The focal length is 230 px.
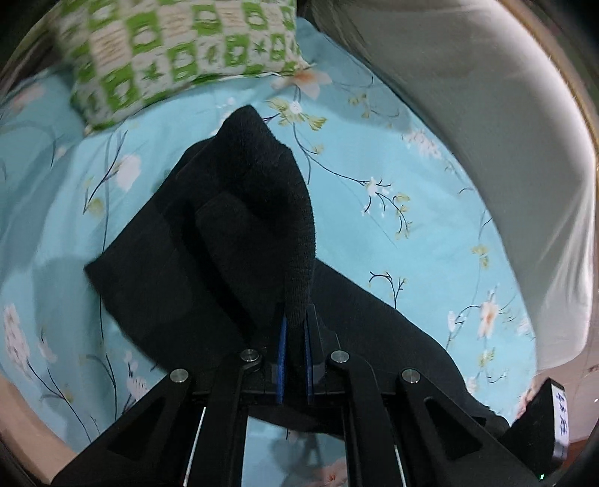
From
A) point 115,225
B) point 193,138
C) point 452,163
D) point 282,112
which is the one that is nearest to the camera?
point 115,225

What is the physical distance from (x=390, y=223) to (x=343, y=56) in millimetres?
391

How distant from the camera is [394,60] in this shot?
363mm

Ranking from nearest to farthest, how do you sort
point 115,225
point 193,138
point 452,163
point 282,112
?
point 115,225 < point 193,138 < point 282,112 < point 452,163

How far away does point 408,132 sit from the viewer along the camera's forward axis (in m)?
0.394

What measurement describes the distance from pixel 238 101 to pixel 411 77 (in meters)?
0.387

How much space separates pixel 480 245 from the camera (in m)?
0.364

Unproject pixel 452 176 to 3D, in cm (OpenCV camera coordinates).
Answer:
(32.4, -15.0, 38.8)

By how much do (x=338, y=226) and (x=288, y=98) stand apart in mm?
218

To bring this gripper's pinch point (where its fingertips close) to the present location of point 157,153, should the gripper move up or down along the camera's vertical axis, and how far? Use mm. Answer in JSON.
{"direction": "up", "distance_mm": 141}

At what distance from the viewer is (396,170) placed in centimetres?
37.0

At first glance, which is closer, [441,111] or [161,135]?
[161,135]

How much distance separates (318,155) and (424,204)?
21.3cm

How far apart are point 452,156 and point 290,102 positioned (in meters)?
0.355

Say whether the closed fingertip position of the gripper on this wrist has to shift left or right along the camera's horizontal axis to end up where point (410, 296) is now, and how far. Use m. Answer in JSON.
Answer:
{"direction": "right", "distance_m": 0.174}

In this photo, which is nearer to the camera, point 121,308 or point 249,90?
point 121,308

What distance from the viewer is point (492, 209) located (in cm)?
36.5

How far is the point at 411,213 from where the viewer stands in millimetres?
359

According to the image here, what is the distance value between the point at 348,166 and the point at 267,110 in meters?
0.150

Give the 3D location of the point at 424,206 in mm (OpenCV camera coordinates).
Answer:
(228, -74, 367)

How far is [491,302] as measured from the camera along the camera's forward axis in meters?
0.356

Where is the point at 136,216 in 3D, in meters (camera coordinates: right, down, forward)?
(-0.162, -0.031, 0.189)

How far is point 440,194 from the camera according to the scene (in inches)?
14.86

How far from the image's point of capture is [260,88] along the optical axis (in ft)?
0.950

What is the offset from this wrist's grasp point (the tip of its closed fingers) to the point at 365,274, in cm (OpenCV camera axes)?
(9.3, 0.2, 17.5)

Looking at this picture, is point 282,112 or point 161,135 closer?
point 161,135

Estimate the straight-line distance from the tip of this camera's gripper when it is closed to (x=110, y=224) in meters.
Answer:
0.199
